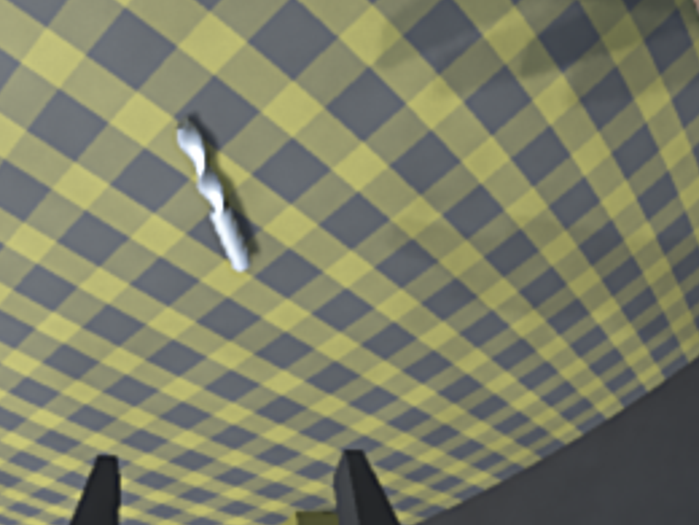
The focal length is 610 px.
Prompt: Work out how far the spot at [453, 410] is from the camera's viewpoint. Use a full sentence.
Response: The spot at [453, 410] is at a depth of 376 mm.

Prompt: From where this photo was taken, how far away is the spot at [522, 418]? Use a full sentence.
Response: The distance between the lens and the spot at [522, 418] is 407 mm.

Prompt: Tell me whether the spot at [633, 219] is closer to the camera than the spot at [375, 407]. (Y/N)
Response: Y

Prompt: I need the actual distance from the spot at [453, 410] to the spot at [409, 375], not the on-screen one. Use a full sentence.
Response: The distance from the spot at [453, 410] to the spot at [409, 375] is 58 mm.

